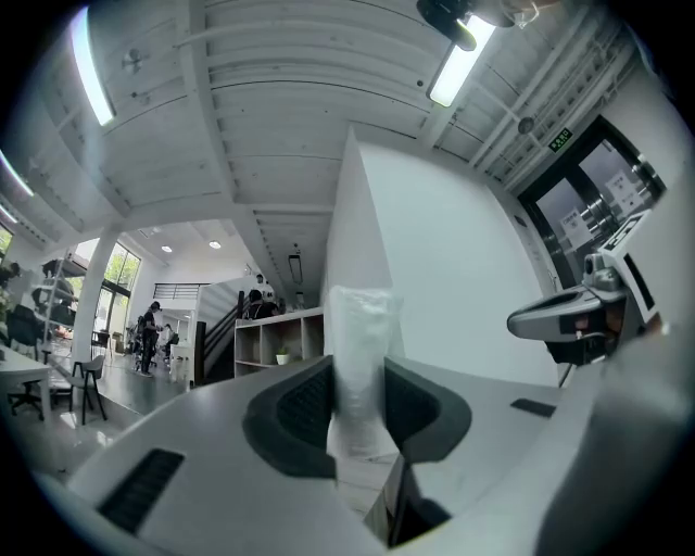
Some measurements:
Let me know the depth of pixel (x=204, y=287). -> Around 3003 mm.
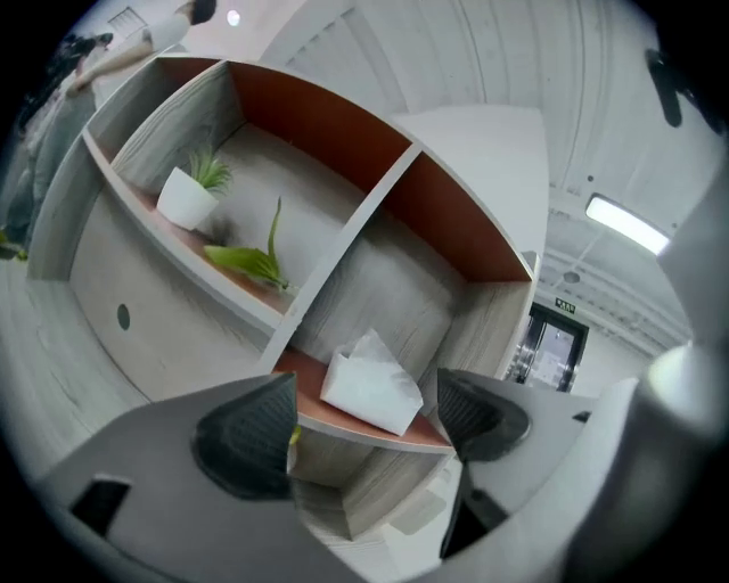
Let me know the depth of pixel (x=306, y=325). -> Around 245 mm.
